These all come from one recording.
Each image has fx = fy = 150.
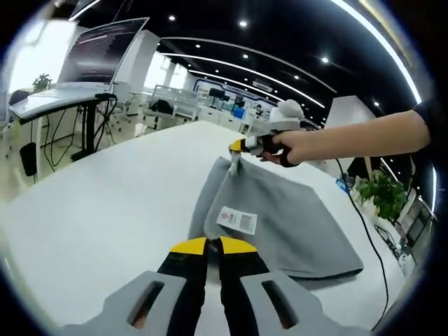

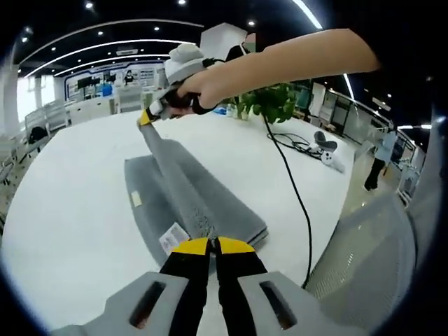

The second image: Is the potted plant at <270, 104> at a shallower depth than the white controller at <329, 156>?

no

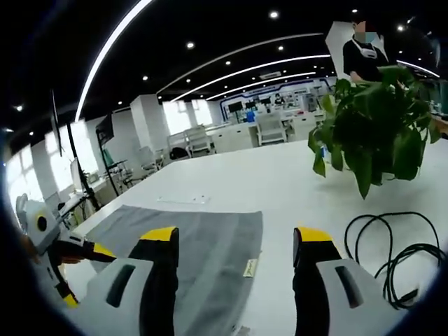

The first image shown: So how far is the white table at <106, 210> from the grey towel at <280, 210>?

31.3cm

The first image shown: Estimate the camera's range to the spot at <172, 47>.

388.2cm

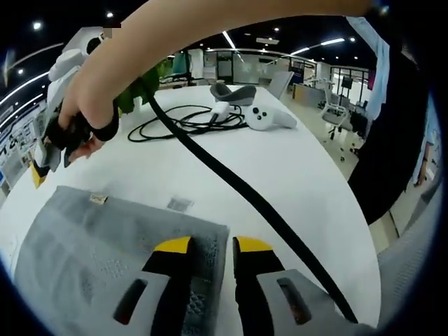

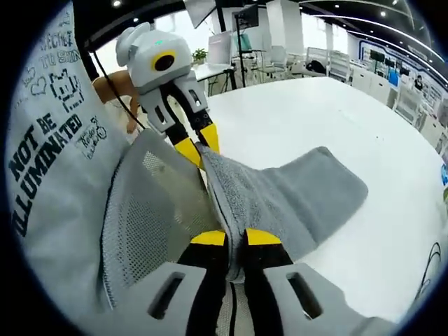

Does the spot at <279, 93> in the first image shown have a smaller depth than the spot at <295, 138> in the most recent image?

no

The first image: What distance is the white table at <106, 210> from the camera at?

14.5cm

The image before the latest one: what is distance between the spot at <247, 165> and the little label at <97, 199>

23.1cm

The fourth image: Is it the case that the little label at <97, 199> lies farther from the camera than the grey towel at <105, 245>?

yes

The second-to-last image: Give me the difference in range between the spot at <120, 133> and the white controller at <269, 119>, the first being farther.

4.8cm

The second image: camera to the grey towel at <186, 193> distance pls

14.2cm

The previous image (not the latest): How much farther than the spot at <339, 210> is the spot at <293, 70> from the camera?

463.2cm

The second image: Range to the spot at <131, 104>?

207.4cm

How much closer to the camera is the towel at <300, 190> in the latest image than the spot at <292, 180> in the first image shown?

24.2cm

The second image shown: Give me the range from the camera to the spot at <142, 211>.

23.6cm

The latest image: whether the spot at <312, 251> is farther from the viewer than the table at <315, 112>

no

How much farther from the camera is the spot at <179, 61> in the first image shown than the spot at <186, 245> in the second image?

475.0cm

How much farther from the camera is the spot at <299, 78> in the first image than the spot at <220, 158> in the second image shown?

311.8cm

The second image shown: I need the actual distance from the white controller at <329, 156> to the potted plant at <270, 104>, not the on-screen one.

38.3cm

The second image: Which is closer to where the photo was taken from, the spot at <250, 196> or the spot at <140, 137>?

the spot at <250, 196>

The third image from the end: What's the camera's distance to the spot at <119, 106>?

386.4cm

